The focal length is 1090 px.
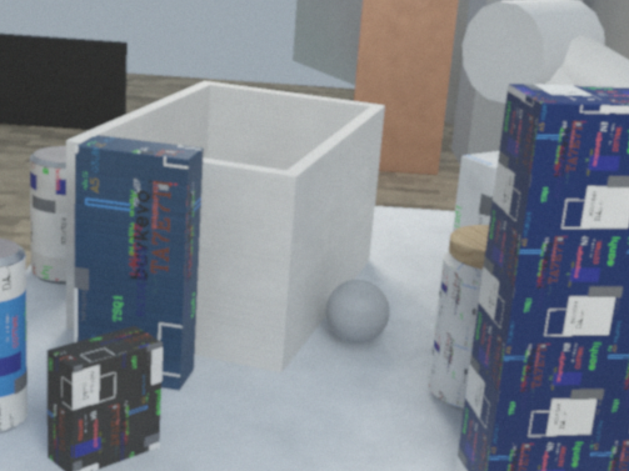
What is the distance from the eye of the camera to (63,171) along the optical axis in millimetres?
1004

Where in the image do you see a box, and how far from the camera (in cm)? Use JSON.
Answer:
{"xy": [139, 244], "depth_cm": 82.3}

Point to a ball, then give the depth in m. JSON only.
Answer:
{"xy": [358, 311], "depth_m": 0.936}

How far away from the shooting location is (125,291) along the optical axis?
33.00 inches

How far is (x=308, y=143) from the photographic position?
1.14 m

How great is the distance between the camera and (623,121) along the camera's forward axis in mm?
632

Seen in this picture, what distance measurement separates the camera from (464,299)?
2.721ft

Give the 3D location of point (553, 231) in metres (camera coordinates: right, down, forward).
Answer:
(0.142, -0.002, 0.647)

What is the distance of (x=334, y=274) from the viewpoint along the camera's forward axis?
1.03m

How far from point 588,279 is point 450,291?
0.614ft

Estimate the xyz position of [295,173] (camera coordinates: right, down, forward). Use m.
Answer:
(-0.015, -0.049, 0.855)

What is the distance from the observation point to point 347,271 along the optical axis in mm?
1077

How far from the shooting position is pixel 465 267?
2.713 ft

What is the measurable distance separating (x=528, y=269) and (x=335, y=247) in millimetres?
377
